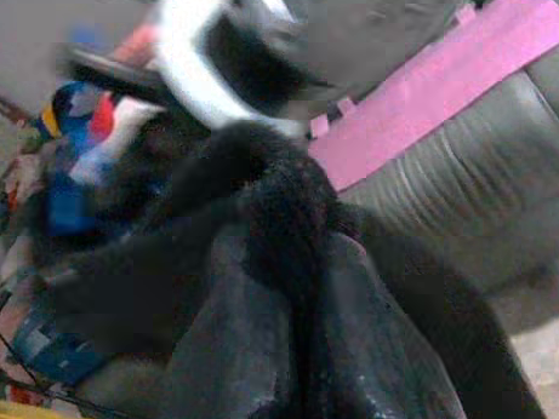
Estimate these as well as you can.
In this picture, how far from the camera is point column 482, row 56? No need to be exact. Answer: 0.89 metres
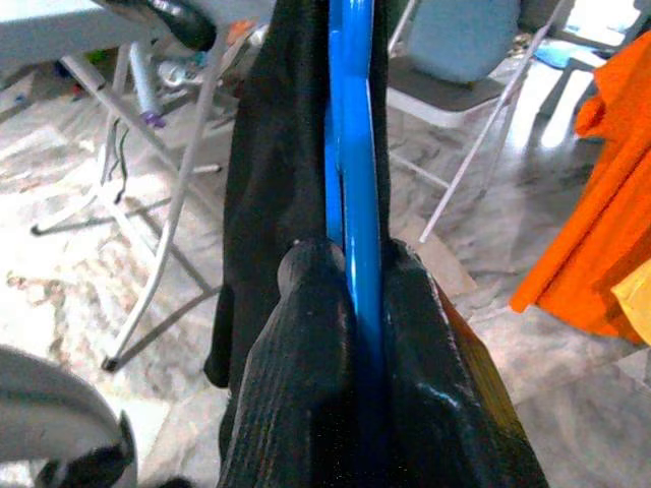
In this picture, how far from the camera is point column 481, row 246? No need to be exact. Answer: 1.22 metres
